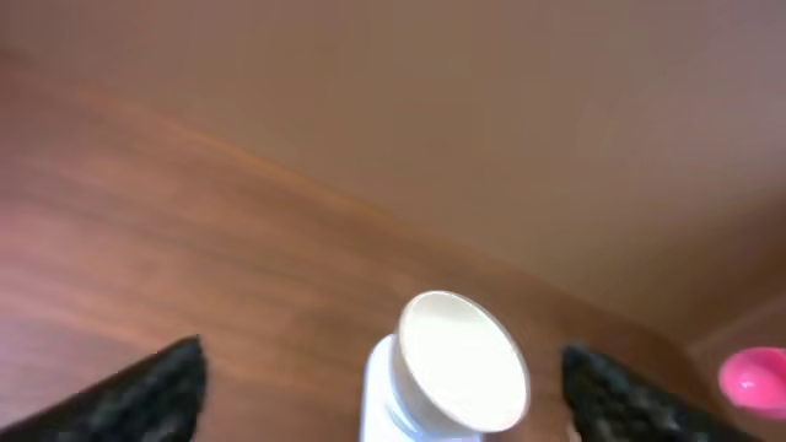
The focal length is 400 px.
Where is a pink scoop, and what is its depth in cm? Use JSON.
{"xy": [752, 378], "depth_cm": 47.6}
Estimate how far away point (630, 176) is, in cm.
68.5
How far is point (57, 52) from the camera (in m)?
0.57
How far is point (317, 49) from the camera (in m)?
0.57
